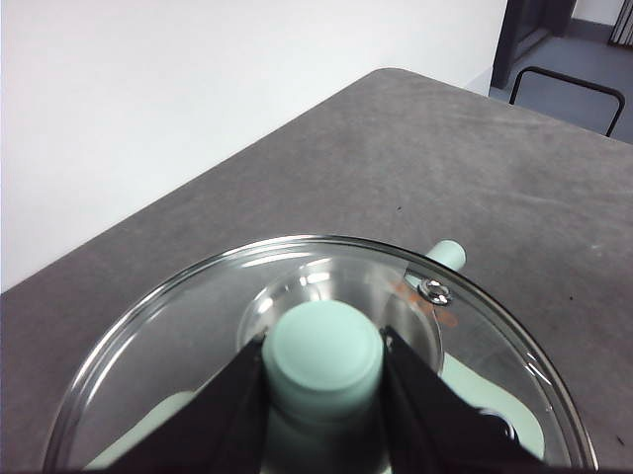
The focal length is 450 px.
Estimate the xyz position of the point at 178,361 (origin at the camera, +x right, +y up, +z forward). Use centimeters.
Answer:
(-5.4, -4.7, 16.8)

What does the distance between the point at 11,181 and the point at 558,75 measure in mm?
1665

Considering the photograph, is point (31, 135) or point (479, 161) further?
point (479, 161)

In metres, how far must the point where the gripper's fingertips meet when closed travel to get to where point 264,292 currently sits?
0.066

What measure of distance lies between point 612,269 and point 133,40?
64.6cm

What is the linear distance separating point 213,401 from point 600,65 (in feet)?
10.502

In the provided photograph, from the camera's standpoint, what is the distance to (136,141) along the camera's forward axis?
602 millimetres

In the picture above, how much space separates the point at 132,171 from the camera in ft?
2.027

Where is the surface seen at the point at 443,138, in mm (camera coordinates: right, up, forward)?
(204, 169, 767)

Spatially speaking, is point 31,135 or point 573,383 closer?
point 573,383

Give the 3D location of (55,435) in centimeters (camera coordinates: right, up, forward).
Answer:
(-8.2, -6.1, 13.8)

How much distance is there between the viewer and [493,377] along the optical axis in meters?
0.168

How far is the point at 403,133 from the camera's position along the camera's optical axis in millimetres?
781

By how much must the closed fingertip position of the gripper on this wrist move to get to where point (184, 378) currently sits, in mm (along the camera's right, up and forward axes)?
(-53, -23, 45)

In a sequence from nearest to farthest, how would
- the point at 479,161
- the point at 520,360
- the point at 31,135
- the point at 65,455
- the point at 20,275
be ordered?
1. the point at 65,455
2. the point at 520,360
3. the point at 31,135
4. the point at 20,275
5. the point at 479,161

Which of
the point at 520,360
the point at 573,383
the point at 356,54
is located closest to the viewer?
the point at 520,360

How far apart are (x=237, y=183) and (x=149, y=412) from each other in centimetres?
56.0

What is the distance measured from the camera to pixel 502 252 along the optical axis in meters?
0.585

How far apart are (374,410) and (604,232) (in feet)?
2.028

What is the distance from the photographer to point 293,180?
2.289 feet

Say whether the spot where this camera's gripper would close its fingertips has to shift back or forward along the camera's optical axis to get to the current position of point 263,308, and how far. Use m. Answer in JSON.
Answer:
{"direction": "forward", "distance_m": 0.057}

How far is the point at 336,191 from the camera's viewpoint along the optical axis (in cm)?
67.7

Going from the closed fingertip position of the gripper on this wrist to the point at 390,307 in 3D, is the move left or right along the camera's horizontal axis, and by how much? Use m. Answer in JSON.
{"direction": "right", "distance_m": 0.026}

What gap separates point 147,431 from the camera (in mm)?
145

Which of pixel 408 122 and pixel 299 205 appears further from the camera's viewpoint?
pixel 408 122

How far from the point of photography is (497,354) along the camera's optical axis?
0.560ft

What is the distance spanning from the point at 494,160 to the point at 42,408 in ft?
2.241
